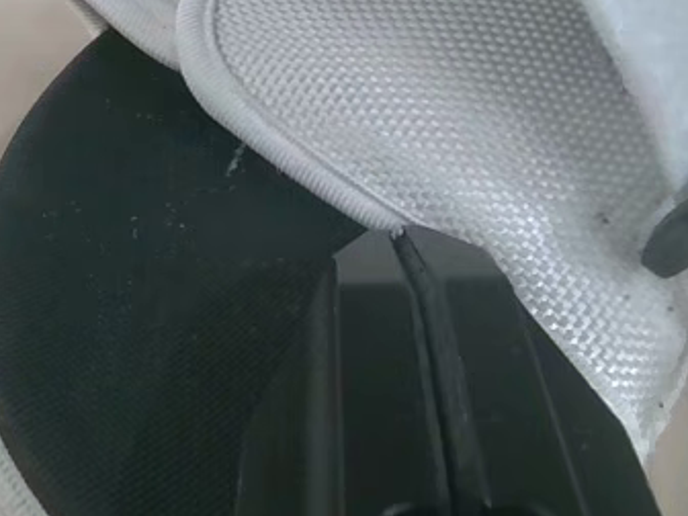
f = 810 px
> How far away does the footbed at (113, 330) sit from the point where this was shot, in centimeters? Return JSON.
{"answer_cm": 9.9}
> I'd like the distance from the camera to the surface at (523, 211). Report lengths in centimeters. Return JSON.
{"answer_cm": 9.6}
> Roughly how far is the surface at (523, 211) from the footbed at (113, 330) in the actual scene, in centimeters? Return JSON.
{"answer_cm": 5.2}
> What's the range from the camera to the surface at (431, 369), in centimeters? Return JSON.
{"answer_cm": 6.4}
> farther from camera: the surface at (500, 177) or the surface at (158, 11)? Return JSON.
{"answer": "surface at (158, 11)"}
> Can you tell how far the surface at (158, 35) is from the camera, in centimeters? Return JSON.
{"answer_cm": 12.0}
